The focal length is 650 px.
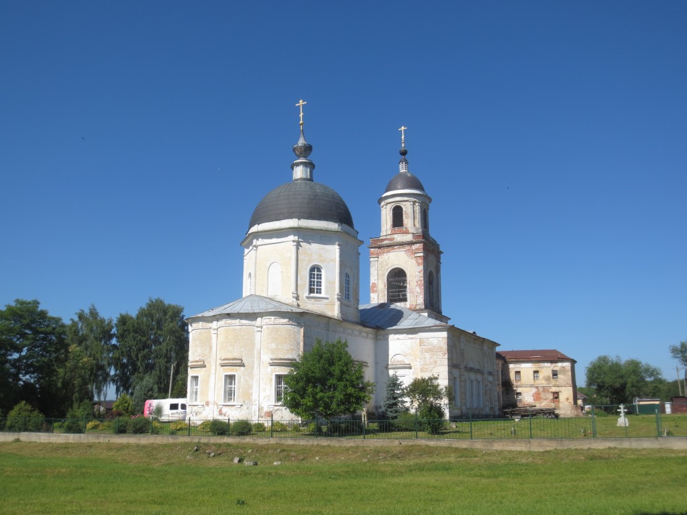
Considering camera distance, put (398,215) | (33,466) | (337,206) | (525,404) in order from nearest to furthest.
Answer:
(33,466) → (337,206) → (398,215) → (525,404)

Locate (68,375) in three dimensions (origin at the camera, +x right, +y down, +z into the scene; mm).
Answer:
(-17654, 7591, 41688)

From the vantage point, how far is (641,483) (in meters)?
13.8

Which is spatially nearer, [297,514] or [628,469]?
[297,514]

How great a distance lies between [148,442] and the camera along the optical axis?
78.5 feet

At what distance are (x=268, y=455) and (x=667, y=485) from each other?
39.3 feet

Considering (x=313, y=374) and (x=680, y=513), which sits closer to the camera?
(x=680, y=513)

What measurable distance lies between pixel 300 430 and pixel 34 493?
43.2ft

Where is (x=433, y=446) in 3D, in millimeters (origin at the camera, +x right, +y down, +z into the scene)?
(2886, 6061, 20797)

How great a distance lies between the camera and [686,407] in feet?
159

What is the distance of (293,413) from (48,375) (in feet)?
60.1

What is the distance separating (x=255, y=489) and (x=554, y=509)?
21.1 feet

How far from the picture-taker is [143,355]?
48875 millimetres

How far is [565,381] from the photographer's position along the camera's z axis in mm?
51781

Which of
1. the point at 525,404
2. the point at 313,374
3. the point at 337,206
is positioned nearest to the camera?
the point at 313,374

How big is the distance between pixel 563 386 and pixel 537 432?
2820 cm

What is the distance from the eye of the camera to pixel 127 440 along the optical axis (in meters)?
24.4

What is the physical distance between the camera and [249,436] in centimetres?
2359

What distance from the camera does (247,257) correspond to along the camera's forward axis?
34.7 m

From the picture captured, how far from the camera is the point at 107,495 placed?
13.6 metres

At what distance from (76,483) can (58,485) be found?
1.35 ft

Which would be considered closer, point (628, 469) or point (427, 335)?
point (628, 469)

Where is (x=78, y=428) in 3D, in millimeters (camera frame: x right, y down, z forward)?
(-10759, 6941, 26438)
